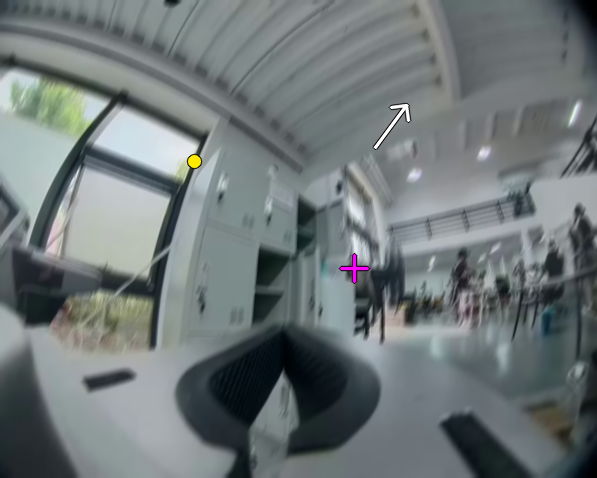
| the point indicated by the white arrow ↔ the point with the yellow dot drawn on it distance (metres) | 2.22 |
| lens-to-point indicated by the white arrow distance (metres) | 1.32 |
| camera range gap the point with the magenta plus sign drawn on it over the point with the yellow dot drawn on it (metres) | 1.37 |
